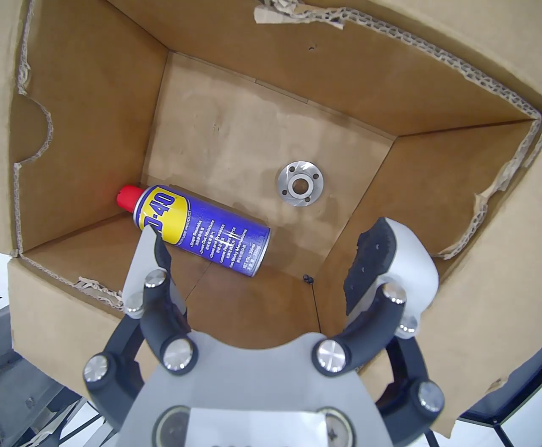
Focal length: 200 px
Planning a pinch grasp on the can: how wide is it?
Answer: 0.062 m
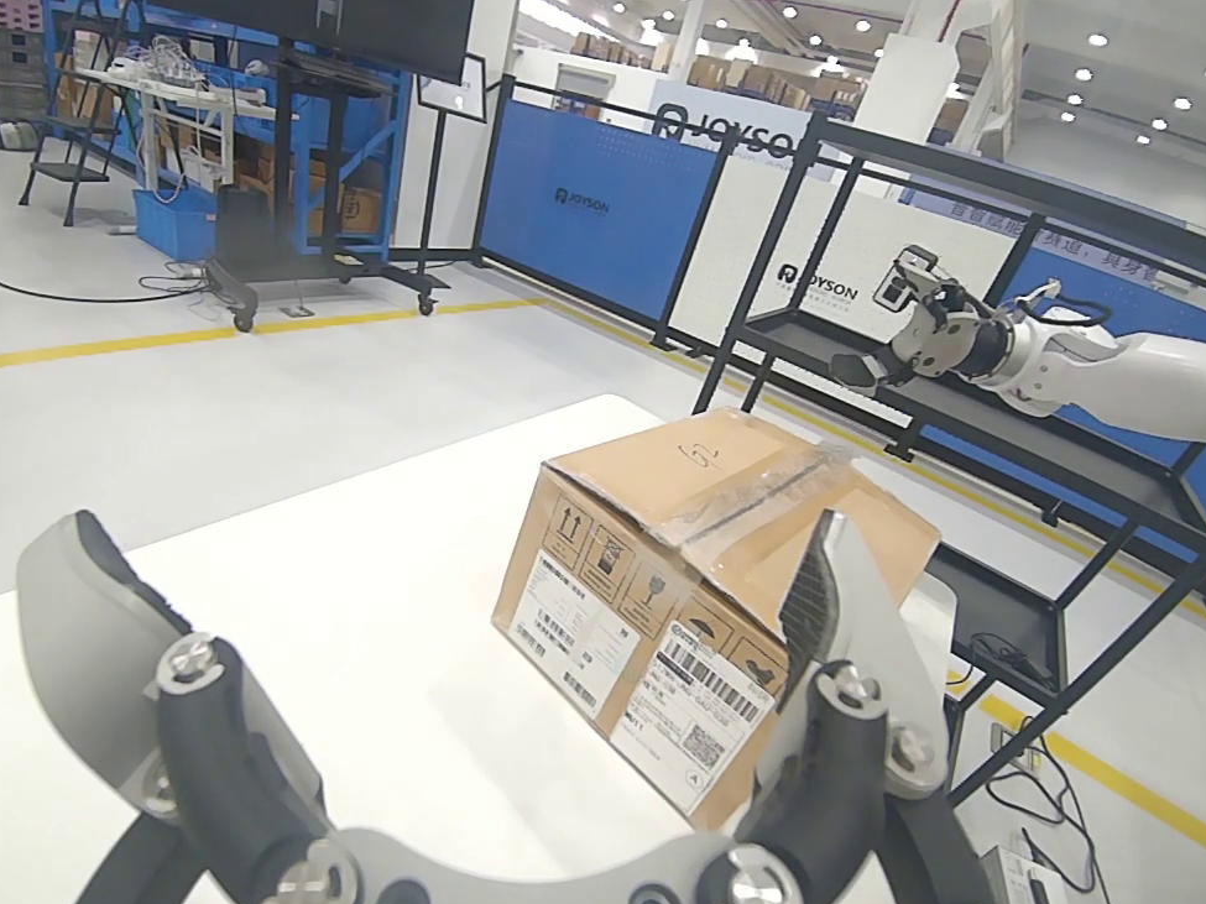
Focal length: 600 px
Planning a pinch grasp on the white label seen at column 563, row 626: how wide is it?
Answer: 0.098 m
